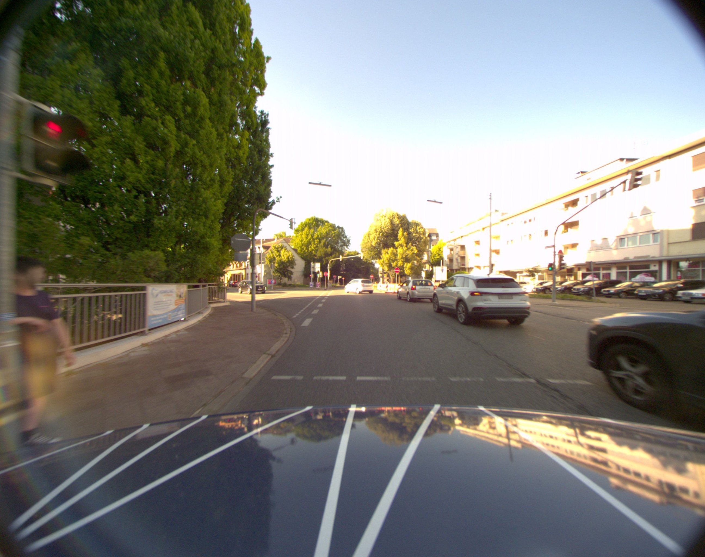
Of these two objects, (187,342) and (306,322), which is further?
(306,322)

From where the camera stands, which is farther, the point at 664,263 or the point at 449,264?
the point at 449,264

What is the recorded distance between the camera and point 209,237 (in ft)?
34.1

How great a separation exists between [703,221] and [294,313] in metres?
31.7

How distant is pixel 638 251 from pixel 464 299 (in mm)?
28942

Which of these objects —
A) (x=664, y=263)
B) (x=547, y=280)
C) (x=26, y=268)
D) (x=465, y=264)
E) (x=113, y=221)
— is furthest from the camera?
(x=465, y=264)

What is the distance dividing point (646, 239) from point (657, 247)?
4.81 m

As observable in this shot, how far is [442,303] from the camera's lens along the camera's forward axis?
9.35m

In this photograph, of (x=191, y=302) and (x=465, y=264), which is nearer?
(x=191, y=302)

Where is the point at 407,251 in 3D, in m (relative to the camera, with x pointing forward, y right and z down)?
(50.51, 10.84, -5.97)

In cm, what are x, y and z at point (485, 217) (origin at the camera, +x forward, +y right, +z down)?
(5166, 2744, -1333)

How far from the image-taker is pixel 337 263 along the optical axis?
62.6 m

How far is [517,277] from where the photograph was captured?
43803mm

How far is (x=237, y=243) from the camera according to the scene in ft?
39.3

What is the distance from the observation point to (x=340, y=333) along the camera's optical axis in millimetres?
7520

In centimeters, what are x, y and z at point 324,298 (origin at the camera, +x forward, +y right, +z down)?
(2124, -248, 145)

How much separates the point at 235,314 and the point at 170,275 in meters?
3.33

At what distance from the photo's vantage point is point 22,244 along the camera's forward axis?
18.6 feet

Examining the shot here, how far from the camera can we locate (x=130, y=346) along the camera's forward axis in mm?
5210

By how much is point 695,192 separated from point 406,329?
96.5 ft

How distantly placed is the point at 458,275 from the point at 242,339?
177 feet

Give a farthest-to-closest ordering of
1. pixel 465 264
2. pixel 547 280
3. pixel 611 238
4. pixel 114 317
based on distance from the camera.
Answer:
pixel 465 264 > pixel 547 280 > pixel 611 238 > pixel 114 317

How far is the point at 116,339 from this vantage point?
4.88 metres
